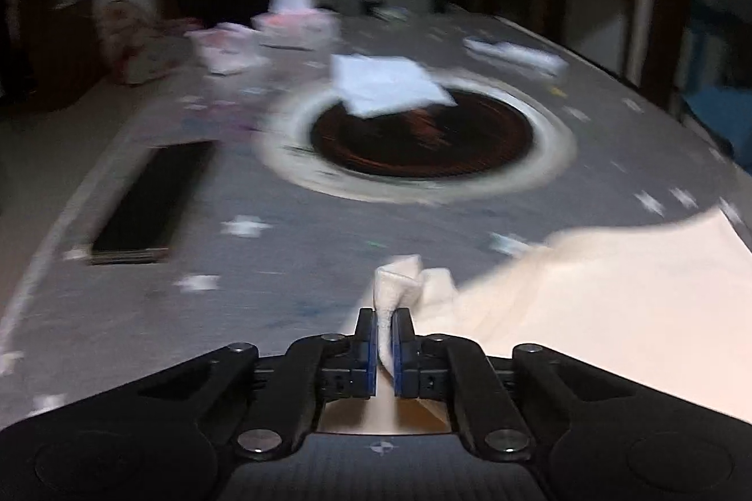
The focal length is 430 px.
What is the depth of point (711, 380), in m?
0.16
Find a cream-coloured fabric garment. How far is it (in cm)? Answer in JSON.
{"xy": [674, 307], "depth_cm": 20.2}
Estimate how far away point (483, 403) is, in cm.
7.3
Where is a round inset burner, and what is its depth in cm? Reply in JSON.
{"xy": [477, 134], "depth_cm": 40.2}
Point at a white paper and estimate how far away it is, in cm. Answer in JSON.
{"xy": [373, 86], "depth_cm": 49.7}
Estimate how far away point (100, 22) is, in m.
2.93
